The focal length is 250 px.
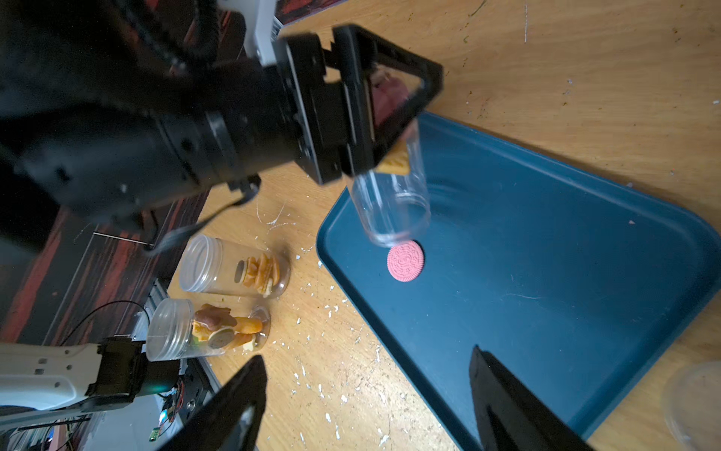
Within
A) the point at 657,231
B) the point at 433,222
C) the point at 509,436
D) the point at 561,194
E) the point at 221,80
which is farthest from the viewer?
the point at 433,222

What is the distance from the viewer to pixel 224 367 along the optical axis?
1.338 ft

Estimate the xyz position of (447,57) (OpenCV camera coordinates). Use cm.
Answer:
(10.7, -20.1, 32.8)

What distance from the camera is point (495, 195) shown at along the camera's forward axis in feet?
0.79

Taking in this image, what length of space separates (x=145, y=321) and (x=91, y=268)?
0.533 ft

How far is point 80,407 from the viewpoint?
36.3 cm

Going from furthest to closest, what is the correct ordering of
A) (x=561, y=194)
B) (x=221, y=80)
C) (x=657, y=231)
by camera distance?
(x=561, y=194), (x=657, y=231), (x=221, y=80)

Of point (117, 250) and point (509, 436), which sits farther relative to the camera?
point (117, 250)

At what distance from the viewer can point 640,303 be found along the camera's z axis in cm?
16.9

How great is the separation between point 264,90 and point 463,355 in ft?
0.77

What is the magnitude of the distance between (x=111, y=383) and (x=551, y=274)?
22.97 inches

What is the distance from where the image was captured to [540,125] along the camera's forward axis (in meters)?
0.24

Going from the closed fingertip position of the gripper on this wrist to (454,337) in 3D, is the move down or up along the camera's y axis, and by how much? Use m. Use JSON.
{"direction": "down", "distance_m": 0.044}

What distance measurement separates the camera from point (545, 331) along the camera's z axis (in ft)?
0.63

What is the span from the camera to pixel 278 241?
42.1 cm

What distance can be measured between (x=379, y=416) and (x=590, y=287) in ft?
0.69

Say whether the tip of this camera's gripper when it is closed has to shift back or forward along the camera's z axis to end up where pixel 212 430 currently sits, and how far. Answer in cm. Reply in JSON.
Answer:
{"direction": "back", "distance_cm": 2.9}

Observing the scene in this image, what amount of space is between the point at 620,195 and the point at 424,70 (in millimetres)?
172

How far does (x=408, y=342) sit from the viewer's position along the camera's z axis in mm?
248

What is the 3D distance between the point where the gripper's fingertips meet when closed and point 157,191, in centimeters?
12.9

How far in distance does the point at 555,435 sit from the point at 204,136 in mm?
163

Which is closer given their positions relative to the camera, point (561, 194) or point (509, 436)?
point (509, 436)

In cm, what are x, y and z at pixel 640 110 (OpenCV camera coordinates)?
(21.9, -8.4, 20.0)

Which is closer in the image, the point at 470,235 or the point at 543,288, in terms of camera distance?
the point at 543,288

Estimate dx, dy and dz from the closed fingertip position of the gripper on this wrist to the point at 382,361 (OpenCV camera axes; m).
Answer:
(0.018, 0.082, 0.166)

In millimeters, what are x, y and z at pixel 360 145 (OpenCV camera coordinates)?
(-2, -40, 139)

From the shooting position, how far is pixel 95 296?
0.59 metres
